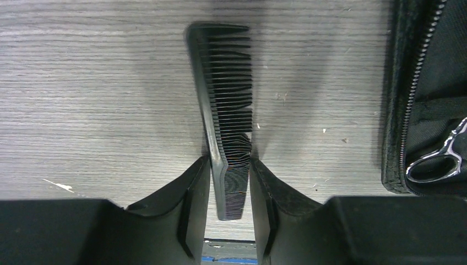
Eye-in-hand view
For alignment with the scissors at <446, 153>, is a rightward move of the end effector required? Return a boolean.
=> true
